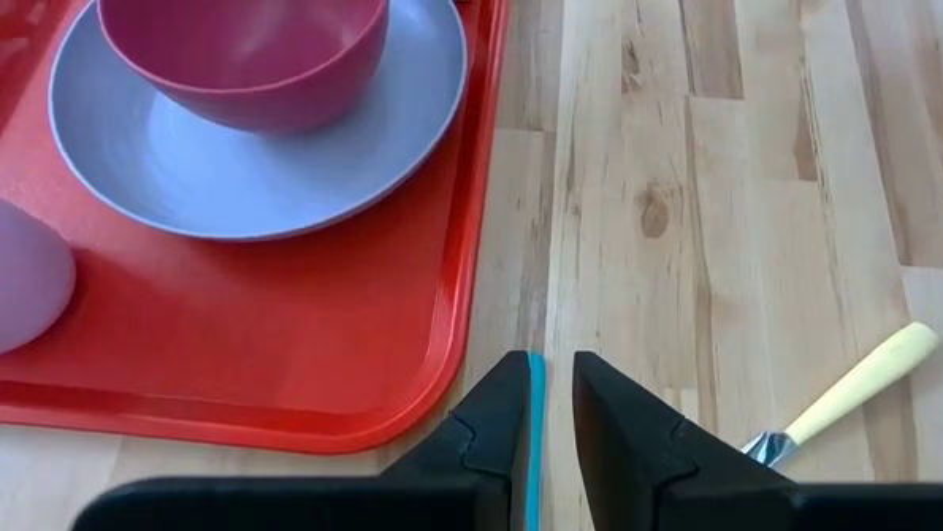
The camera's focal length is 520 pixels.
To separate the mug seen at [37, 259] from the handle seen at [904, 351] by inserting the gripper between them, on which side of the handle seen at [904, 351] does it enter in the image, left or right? left
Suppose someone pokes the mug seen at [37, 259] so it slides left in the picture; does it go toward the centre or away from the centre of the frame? away from the centre
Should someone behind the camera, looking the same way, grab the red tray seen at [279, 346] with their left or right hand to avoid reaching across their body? left
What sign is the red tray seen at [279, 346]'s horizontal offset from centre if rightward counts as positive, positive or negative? negative
